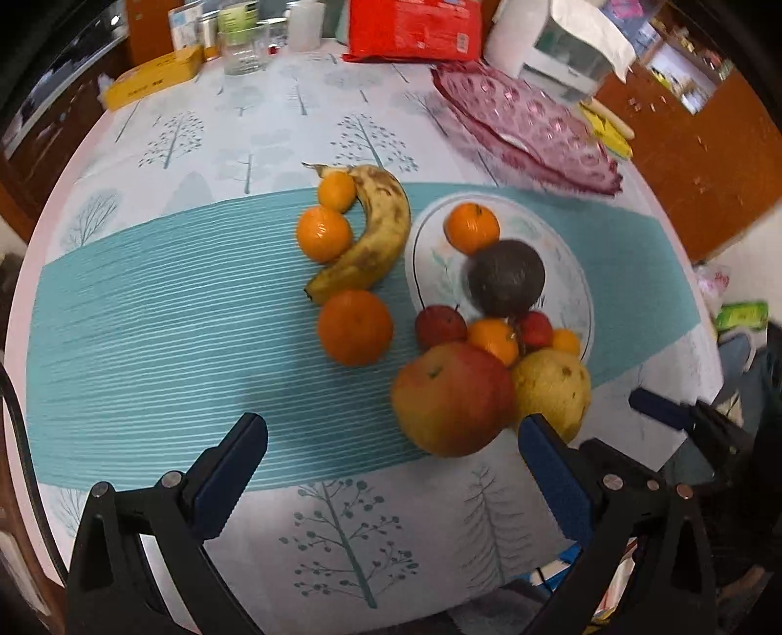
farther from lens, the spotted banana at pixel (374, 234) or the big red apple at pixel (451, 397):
The spotted banana.
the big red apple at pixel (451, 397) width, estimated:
6.7 cm.
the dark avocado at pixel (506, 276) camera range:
19.1 cm.
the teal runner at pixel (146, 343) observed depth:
17.1 cm.
